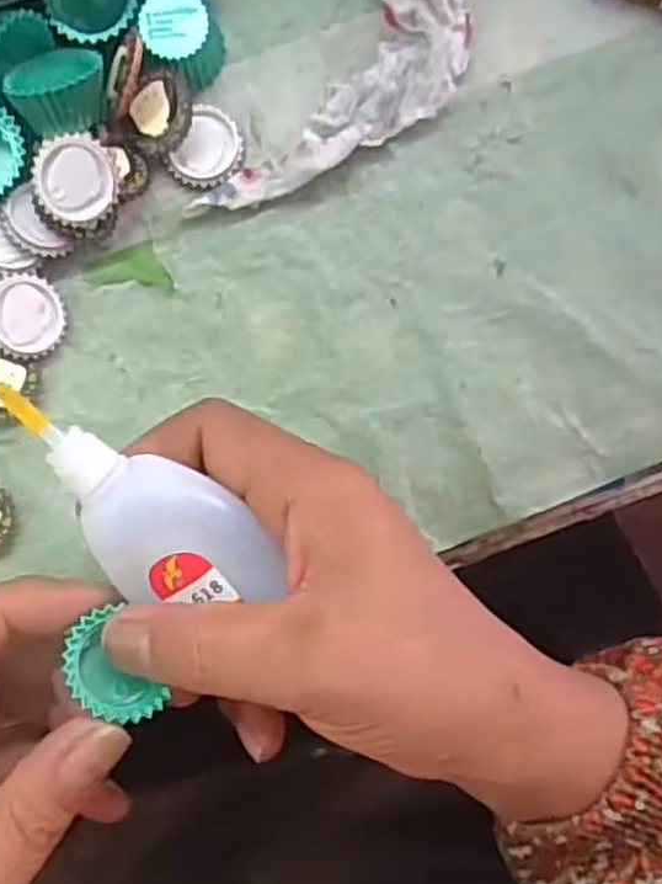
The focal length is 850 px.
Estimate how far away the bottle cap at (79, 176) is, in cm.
27.8
